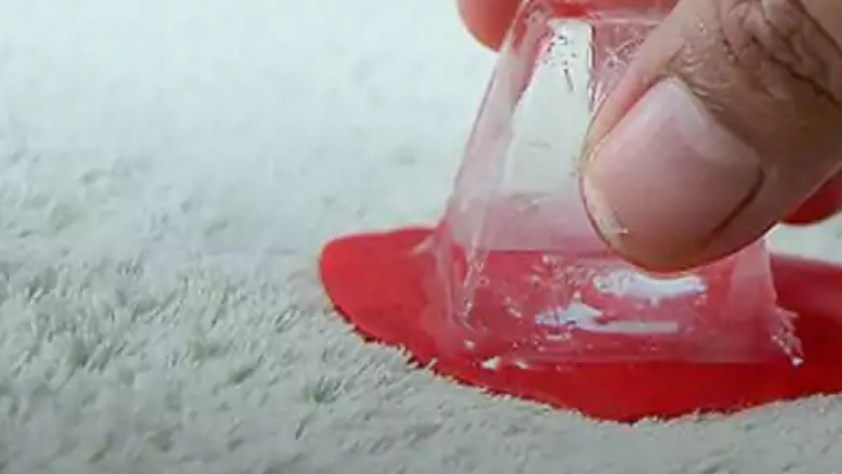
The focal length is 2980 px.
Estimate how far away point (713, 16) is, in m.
0.260
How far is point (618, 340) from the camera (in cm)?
28.9
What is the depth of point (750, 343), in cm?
29.1
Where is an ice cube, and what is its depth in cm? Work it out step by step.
Position in the image: (545, 222)
Edge pixels: (526, 0), (619, 358)
Size in the image = sqrt((619 - 526)**2 + (358 - 0)**2) = 370 px
Actual size ~ 3.7 cm
Depth = focal length * actual size / size in the image = 2980 * 3.7 / 370 = 29.8 cm
